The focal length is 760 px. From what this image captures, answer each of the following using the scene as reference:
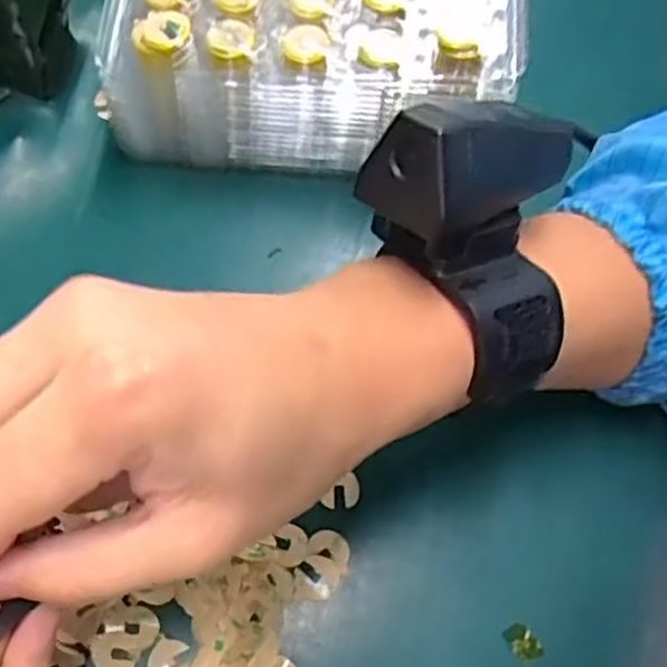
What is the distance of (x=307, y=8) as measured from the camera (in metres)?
0.35

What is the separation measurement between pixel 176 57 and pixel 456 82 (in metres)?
0.11

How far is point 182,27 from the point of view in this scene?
0.33 metres

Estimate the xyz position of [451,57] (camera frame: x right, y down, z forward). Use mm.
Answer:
(43, -103, 334)

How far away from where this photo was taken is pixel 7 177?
1.177ft

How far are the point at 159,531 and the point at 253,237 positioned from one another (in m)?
0.19

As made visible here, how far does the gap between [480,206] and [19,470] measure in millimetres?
149

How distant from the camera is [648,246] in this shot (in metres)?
0.28

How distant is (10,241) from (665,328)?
0.884 ft

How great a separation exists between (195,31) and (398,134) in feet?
0.52

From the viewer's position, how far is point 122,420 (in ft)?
0.55

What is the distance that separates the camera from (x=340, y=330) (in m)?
0.23

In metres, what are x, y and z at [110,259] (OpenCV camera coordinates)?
(-0.101, -0.031, 0.343)

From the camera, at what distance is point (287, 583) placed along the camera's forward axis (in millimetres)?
282

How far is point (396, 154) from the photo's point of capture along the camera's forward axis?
0.22m

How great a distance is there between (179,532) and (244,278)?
0.577 feet

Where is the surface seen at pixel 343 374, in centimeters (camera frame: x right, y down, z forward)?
(0.2, 1.3, 21.4)

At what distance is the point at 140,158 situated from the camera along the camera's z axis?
1.219 ft
